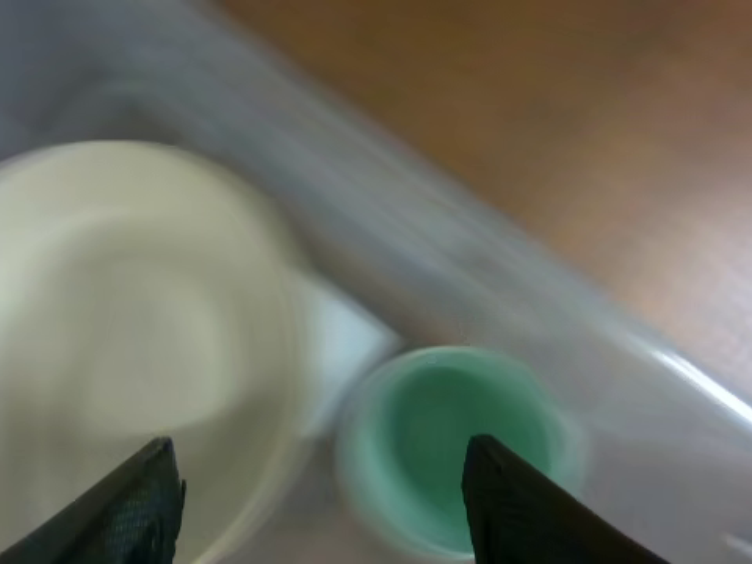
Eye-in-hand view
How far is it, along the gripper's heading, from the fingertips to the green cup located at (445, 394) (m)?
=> 0.157m
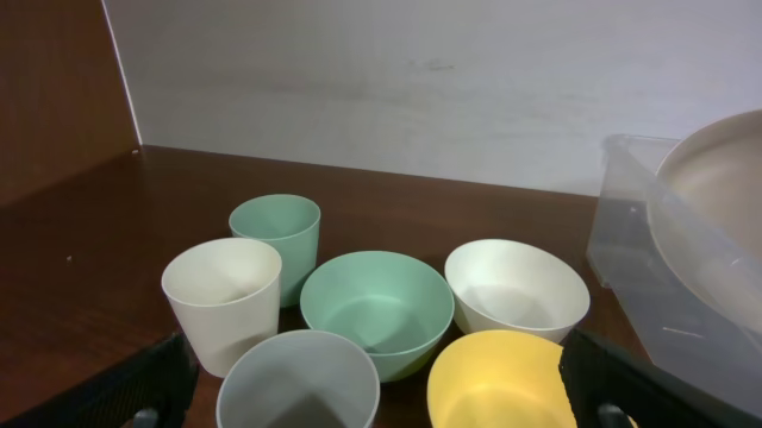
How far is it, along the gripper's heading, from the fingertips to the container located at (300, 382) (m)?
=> 0.091m
